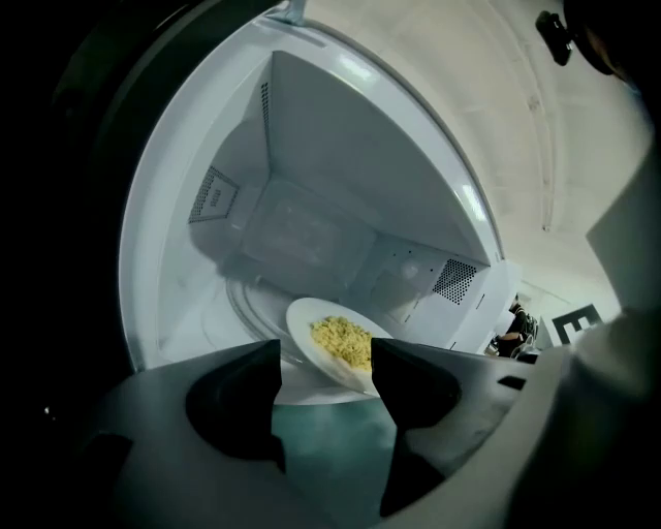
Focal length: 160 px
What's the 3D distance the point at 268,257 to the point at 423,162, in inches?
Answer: Roughly 12.6 in.
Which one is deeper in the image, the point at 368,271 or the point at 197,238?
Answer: The point at 368,271.
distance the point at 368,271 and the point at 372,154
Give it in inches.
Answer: Roughly 11.6 in.
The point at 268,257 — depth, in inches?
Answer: Roughly 12.9 in.
